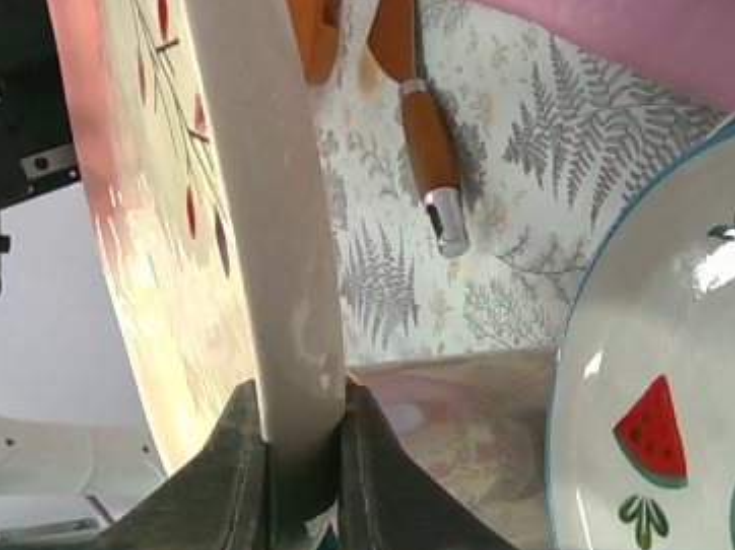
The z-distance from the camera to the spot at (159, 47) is 178 mm.
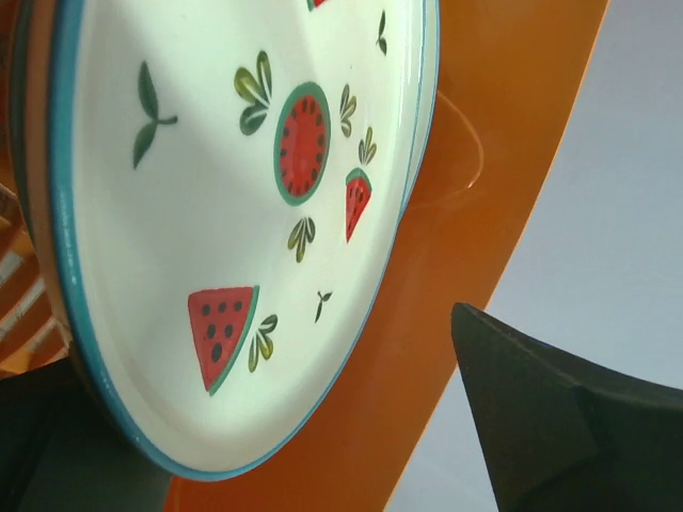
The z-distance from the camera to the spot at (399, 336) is 254 mm.
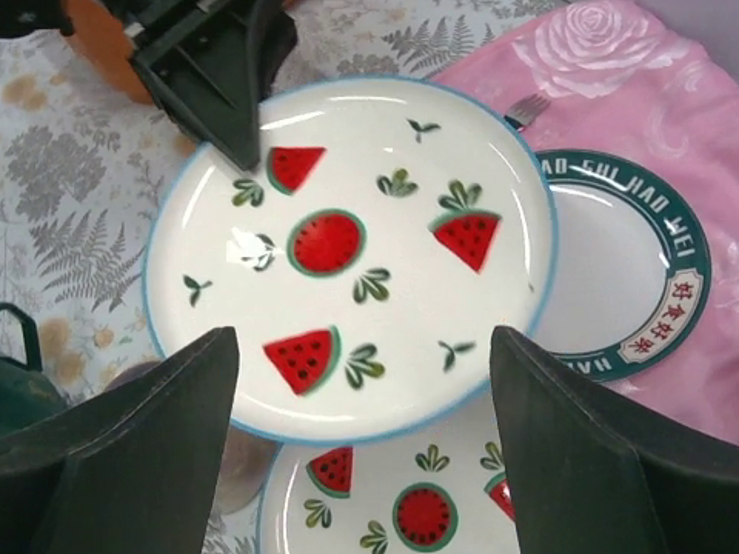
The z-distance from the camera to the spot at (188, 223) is 319 mm.
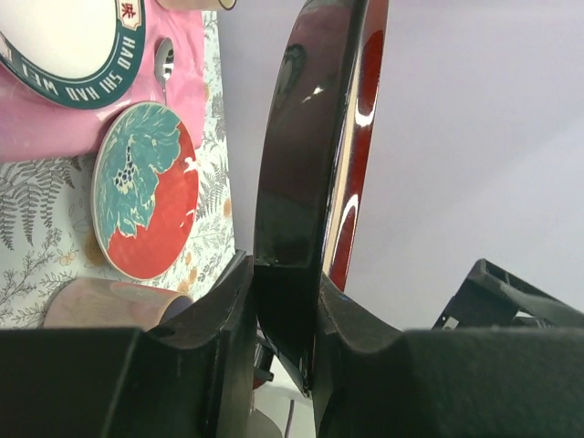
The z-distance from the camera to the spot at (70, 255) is 350 mm.
